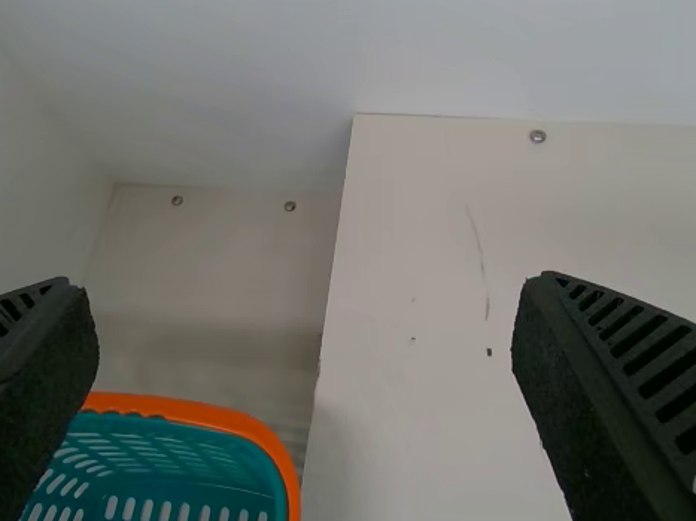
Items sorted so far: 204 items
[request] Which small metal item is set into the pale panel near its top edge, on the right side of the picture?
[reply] A screw is set into the pale panel near its top edge.
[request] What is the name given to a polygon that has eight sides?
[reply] A polygon that has eight sides is called an octagon.
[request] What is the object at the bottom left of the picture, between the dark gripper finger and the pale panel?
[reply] A plastic basket
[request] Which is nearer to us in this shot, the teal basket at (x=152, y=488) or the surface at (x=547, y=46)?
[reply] the surface at (x=547, y=46)
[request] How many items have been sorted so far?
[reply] 204 items
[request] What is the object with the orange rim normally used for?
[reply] Holding or carrying items
